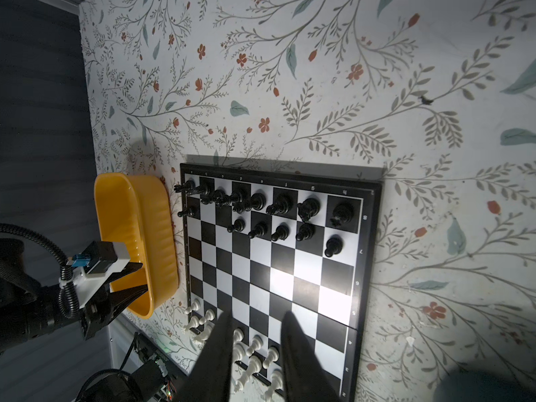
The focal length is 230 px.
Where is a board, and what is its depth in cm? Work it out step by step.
Position in the image: (256, 277)
Opposite edges: (262, 360), (281, 172)
Apparent size = √((281 - 262)² + (360 - 172)²) = 189 px
Physical size ≈ 24.6 cm
Distance = focal length × physical size / apparent size = 230 × 24.6 / 189 = 29.9 cm
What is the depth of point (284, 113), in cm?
25.7
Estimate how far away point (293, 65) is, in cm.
24.2
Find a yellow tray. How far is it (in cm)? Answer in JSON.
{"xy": [149, 245], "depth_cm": 36.8}
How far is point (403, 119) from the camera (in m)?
0.19
